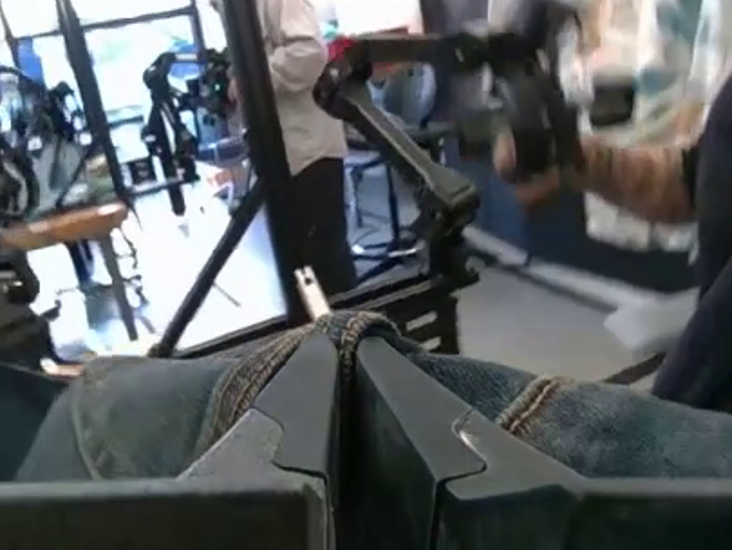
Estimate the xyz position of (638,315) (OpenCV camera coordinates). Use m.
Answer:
(0.362, 0.054, 0.838)

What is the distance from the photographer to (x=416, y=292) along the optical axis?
938 millimetres

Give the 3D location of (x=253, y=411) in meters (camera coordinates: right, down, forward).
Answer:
(-0.014, 0.017, 0.074)

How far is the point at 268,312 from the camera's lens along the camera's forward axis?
0.843 meters

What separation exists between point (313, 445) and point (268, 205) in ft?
2.382

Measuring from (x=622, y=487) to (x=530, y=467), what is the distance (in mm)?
26

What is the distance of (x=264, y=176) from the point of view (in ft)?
2.475

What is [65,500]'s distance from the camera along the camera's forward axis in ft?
0.110

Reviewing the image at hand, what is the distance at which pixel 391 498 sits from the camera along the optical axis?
0.078 meters

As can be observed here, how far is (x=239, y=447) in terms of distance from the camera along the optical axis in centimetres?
6.4

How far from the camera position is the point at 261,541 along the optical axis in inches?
1.40

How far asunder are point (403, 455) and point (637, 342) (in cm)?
77.8

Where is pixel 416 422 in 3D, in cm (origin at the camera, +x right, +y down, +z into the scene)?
(0.6, 1.8, 7.3)

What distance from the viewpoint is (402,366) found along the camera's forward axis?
9.2cm

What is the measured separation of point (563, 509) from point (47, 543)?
0.106 feet

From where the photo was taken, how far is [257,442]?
0.065 metres
